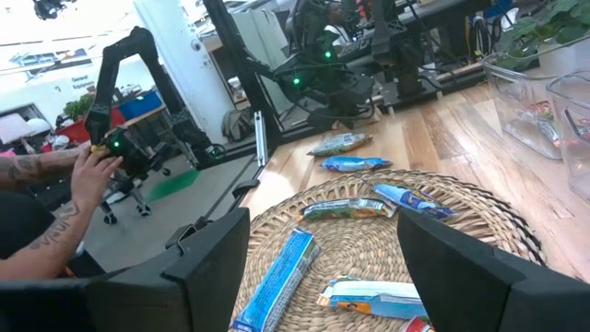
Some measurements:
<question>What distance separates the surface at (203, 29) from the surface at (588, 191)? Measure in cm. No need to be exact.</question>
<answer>about 384 cm</answer>
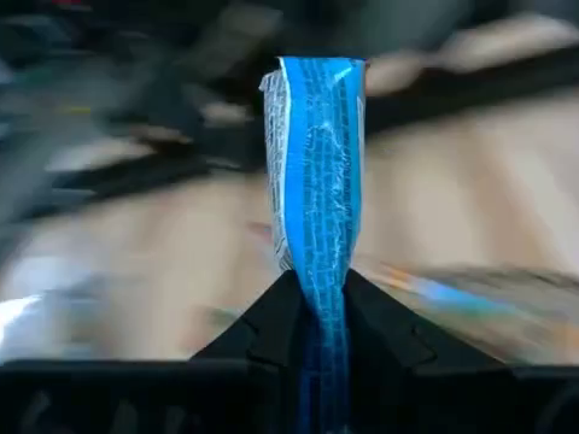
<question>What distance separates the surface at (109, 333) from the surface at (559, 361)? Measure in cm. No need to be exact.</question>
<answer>about 33 cm</answer>
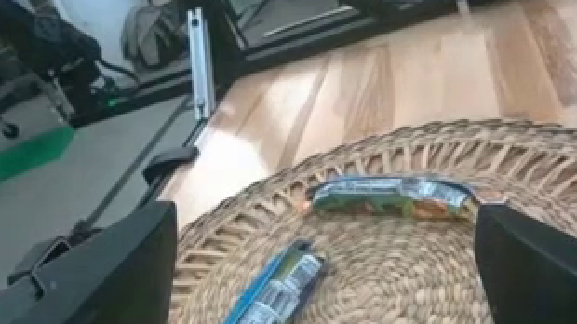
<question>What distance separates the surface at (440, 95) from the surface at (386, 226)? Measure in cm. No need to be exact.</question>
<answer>about 19 cm</answer>
